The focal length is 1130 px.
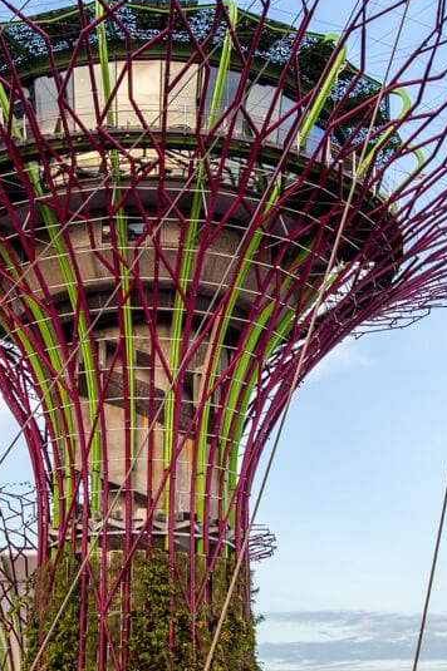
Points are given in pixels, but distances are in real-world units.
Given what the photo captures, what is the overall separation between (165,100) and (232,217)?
405cm

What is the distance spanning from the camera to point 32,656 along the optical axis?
521 inches

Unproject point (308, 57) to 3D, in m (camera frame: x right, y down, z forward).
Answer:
(1.21, -4.00, 16.44)

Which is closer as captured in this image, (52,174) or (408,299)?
(52,174)

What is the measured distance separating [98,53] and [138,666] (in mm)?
7525

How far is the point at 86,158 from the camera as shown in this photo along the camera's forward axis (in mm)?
15138

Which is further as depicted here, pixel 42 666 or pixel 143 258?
pixel 143 258

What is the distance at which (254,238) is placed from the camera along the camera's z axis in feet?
45.9

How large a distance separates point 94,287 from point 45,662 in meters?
5.37

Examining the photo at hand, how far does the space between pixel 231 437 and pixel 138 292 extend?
2224 millimetres

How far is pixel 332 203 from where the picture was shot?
1505 centimetres

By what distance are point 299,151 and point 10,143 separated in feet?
14.1

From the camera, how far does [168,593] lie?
13221mm

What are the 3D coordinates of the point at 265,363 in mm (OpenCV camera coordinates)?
(549, 364, 14978)

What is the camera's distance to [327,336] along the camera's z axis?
1557cm

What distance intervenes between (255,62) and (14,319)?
5176 mm

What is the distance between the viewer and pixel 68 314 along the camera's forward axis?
49.7 ft

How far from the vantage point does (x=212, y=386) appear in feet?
46.6

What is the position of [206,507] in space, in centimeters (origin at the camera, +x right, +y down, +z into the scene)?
(-21, 210, 1379)

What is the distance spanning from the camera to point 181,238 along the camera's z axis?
45.8 ft

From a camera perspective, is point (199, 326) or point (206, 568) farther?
point (199, 326)
